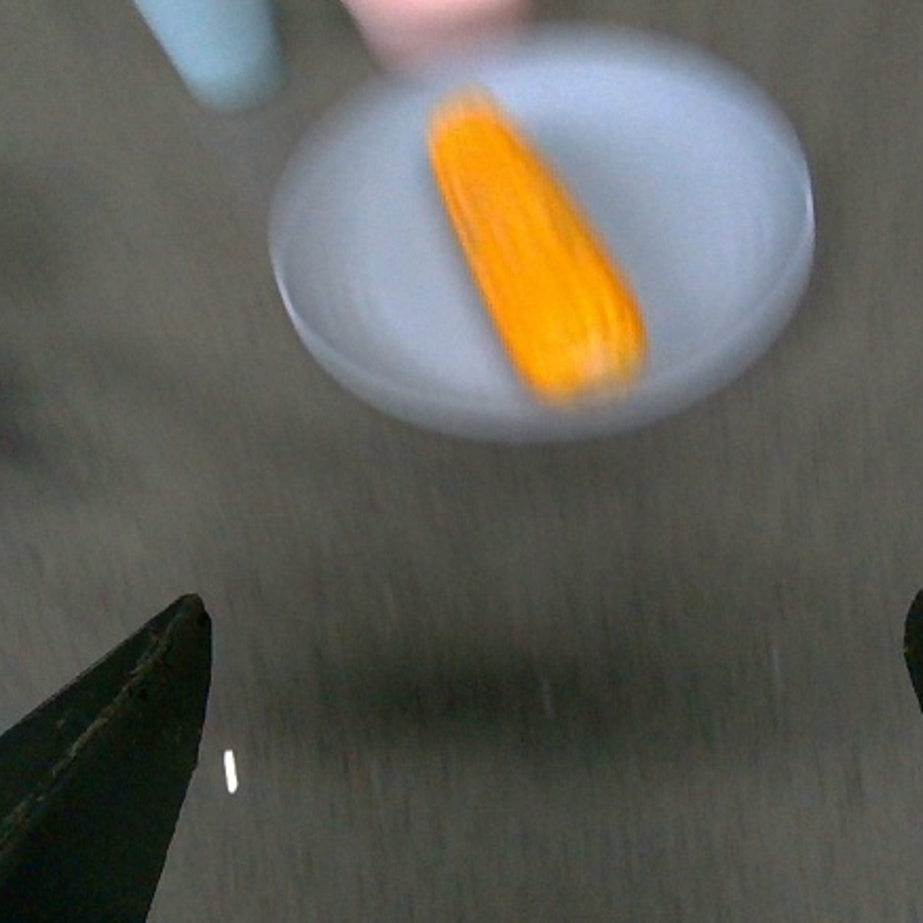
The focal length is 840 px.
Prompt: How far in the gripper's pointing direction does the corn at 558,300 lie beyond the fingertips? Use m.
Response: 0.21 m

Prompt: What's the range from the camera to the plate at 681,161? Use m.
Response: 0.39 m

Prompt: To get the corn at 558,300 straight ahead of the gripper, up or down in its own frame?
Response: down

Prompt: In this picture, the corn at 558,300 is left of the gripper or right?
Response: right

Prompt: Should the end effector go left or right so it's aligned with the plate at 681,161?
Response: right

